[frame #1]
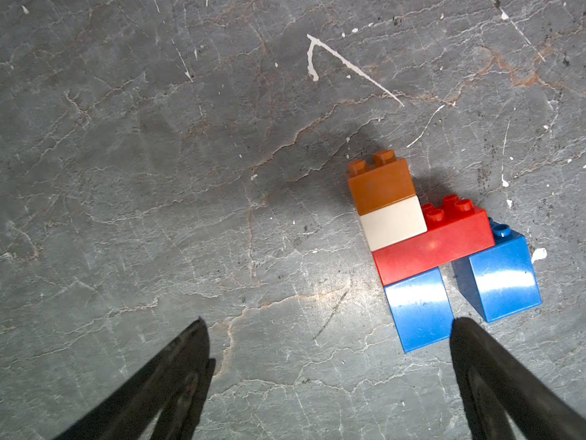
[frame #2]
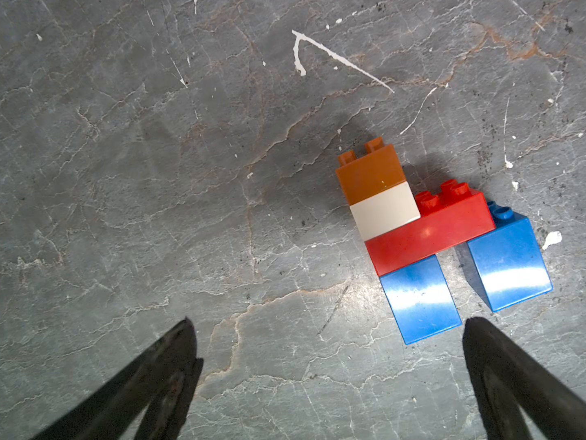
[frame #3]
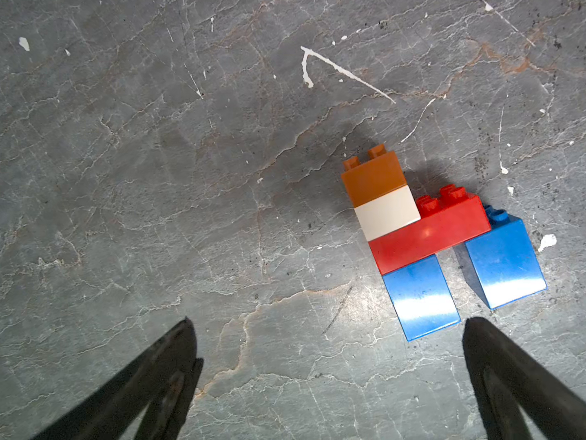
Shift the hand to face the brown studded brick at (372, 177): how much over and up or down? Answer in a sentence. The alignment correction needed for the brown studded brick at (372, 177) in the gripper frame is 2.1 cm to the right and 2.5 cm up.
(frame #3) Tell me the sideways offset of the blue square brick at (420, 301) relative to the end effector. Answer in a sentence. Taken left-right from the claw, the blue square brick at (420, 301) is located 4.7 cm to the right.
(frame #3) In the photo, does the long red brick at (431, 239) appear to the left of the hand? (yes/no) No
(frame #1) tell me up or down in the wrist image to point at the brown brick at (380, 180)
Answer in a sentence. In the gripper's camera frame, the direction toward the brown brick at (380, 180) is up.
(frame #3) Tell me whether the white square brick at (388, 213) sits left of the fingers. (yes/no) No
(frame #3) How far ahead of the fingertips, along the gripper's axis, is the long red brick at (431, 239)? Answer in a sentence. Along the tool axis, the long red brick at (431, 239) sits beyond the tool tip by 5.7 cm.
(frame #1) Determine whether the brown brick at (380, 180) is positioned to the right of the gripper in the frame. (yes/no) Yes
